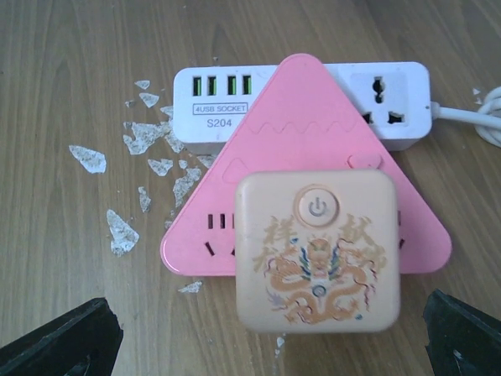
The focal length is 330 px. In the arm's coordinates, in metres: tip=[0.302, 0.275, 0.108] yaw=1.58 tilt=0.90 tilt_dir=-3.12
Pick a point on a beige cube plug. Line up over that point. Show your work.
Beige cube plug: pixel (317, 237)
Going straight down, the gripper lands at: (272, 319)
Error right in the picture ≈ 0.015 m
Error up in the picture ≈ 0.025 m
Picture right, in the arm's axes = (cos(yaw), sin(yaw)) = (cos(1.58), sin(1.58)) = (-0.009, 1.000)
Picture up, in the arm's axes = (-sin(yaw), cos(yaw)) = (-1.000, -0.009)
Move = error right × picture right + error up × picture up = 0.015 × (-0.009, 1.000) + 0.025 × (-1.000, -0.009) = (-0.025, 0.015) m
Goal = tip + move = (0.302, 0.275) + (-0.025, 0.015) = (0.277, 0.290) m
Length of the move = √((-0.025)² + 0.015²) = 0.029 m
Already lined up (within 0.02 m)? 0.029 ≥ 0.02, so no
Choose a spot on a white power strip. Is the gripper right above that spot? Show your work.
White power strip: pixel (390, 92)
Going straight down, the gripper lands at: (272, 319)
Error right in the picture ≈ 0.073 m
Error up in the picture ≈ 0.135 m
Picture right, in the arm's axes = (cos(yaw), sin(yaw)) = (cos(1.58), sin(1.58)) = (-0.009, 1.000)
Picture up, in the arm's axes = (-sin(yaw), cos(yaw)) = (-1.000, -0.009)
Move = error right × picture right + error up × picture up = 0.073 × (-0.009, 1.000) + 0.135 × (-1.000, -0.009) = (-0.136, 0.072) m
Goal = tip + move = (0.302, 0.275) + (-0.136, 0.072) = (0.166, 0.347) m
Length of the move = √((-0.136)² + 0.072²) = 0.154 m
Lined up (within 0.02 m)? 0.154 ≥ 0.02, so no
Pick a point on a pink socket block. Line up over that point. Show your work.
Pink socket block: pixel (300, 125)
Going straight down, the gripper lands at: (272, 319)
Error right in the picture ≈ 0.016 m
Error up in the picture ≈ 0.097 m
Picture right, in the arm's axes = (cos(yaw), sin(yaw)) = (cos(1.58), sin(1.58)) = (-0.009, 1.000)
Picture up, in the arm's axes = (-sin(yaw), cos(yaw)) = (-1.000, -0.009)
Move = error right × picture right + error up × picture up = 0.016 × (-0.009, 1.000) + 0.097 × (-1.000, -0.009) = (-0.097, 0.015) m
Goal = tip + move = (0.302, 0.275) + (-0.097, 0.015) = (0.205, 0.290) m
Length of the move = √((-0.097)² + 0.015²) = 0.098 m
Already lined up (within 0.02 m)? 0.098 ≥ 0.02, so no
